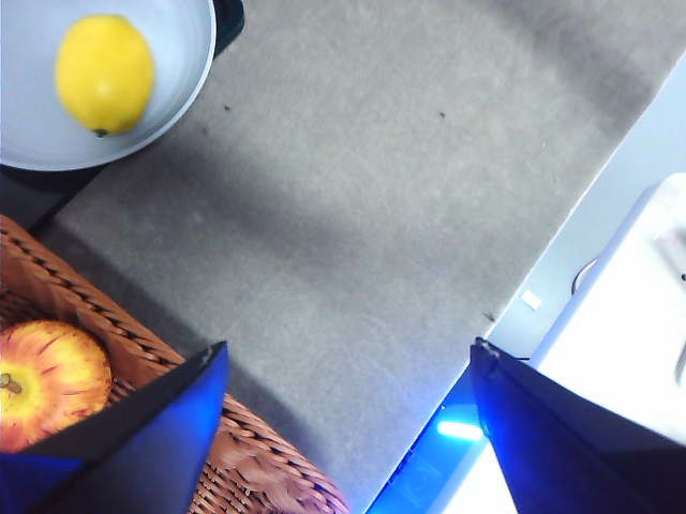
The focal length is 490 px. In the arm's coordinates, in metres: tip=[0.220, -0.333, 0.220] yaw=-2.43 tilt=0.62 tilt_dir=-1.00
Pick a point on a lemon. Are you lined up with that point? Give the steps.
Lemon: at (103, 72)
Going straight down, the gripper lands at: (320, 374)
Gap right in the picture ~ -0.139 m
Gap up in the picture ~ 0.179 m
Picture right, in the arm's axes = (cos(yaw), sin(yaw)) = (cos(-2.43), sin(-2.43)) = (-0.757, -0.653)
Picture up, in the arm's axes = (-sin(yaw), cos(yaw)) = (0.653, -0.757)
Move = gap right * picture right + gap up * picture up = -0.139 * (-0.757, -0.653) + 0.179 * (0.653, -0.757) = (0.222, -0.045) m
Target = tip + move = (0.220, -0.333) + (0.222, -0.045) = (0.442, -0.378) m
Length of the move = sqrt(0.222**2 + (-0.045)**2) = 0.227 m
Lined up (within 0.02 m)? 0.227 >= 0.02, so no
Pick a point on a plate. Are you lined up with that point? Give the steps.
Plate: at (183, 64)
Going straight down, the gripper lands at: (320, 374)
Gap right in the picture ~ -0.104 m
Gap up in the picture ~ 0.221 m
Picture right, in the arm's axes = (cos(yaw), sin(yaw)) = (cos(-2.43), sin(-2.43)) = (-0.757, -0.653)
Picture up, in the arm's axes = (-sin(yaw), cos(yaw)) = (0.653, -0.757)
Move = gap right * picture right + gap up * picture up = -0.104 * (-0.757, -0.653) + 0.221 * (0.653, -0.757) = (0.223, -0.099) m
Target = tip + move = (0.220, -0.333) + (0.223, -0.099) = (0.443, -0.432) m
Length of the move = sqrt(0.223**2 + (-0.099)**2) = 0.244 m
Lined up (within 0.02 m)? 0.244 >= 0.02, so no
